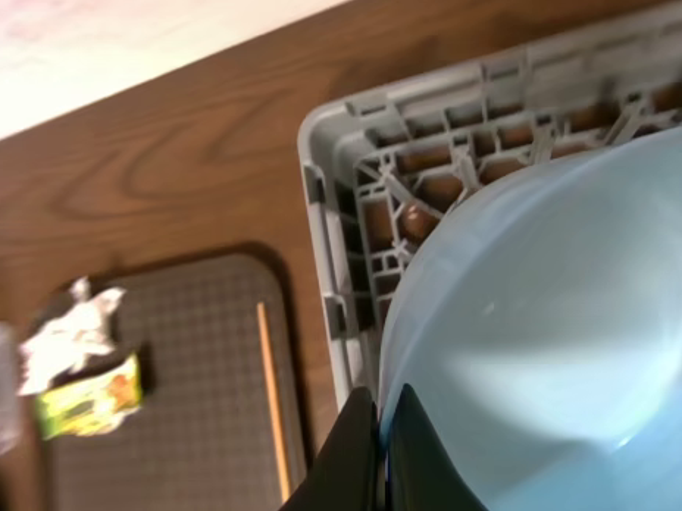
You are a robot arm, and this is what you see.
Taking depth into account, what's the distance between pixel (22,433) and pixel (371,162) (meters)? Digits only.
0.470
Looking at this photo, is pixel (371,162) or pixel (22,433) farther from where the picture was taken?
pixel (22,433)
Distance of pixel (156,77) from the lens (meters)? Digits only.
0.517
For this image, determine the depth of pixel (479,165). (Unit: meters) Digits only.
0.384
Can you tell how far pixel (271,191) is from the camera (meters)? Digits only.
0.461
farther from camera: pixel (616,467) than pixel (188,410)? Answer yes or no.
No.
